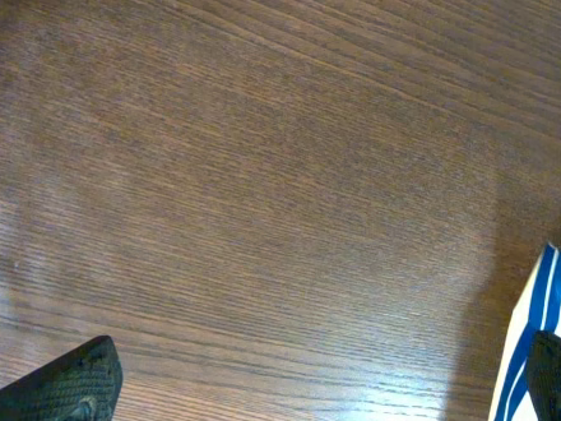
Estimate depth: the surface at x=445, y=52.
19 centimeters
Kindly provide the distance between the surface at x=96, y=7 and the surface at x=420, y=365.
23 centimeters
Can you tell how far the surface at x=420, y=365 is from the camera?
21 centimeters
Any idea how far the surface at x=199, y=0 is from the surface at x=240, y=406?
20 centimeters
